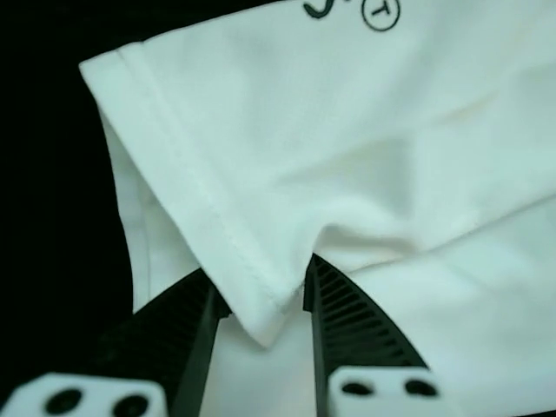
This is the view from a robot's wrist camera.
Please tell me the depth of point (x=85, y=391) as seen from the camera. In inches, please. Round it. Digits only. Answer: 3
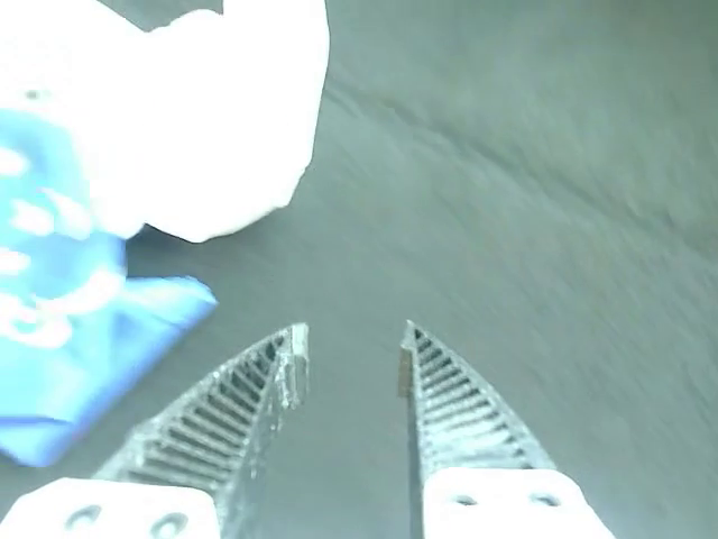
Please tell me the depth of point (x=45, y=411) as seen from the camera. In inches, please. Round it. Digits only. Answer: 8
